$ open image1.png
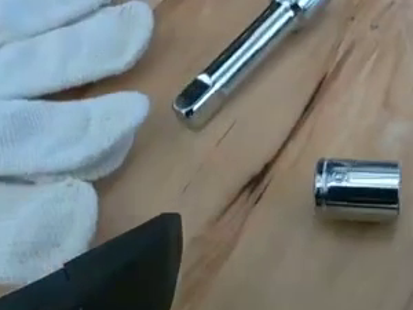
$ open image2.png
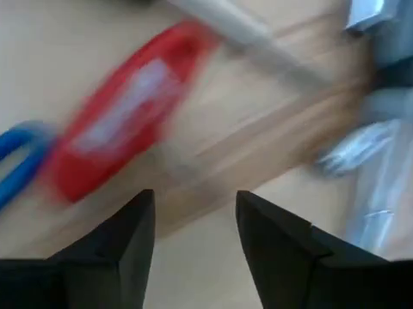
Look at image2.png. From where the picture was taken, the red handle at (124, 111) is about 97 millimeters away.
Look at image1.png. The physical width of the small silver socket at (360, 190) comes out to 21 millimeters.
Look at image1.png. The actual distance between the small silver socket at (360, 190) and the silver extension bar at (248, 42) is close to 65 millimeters.
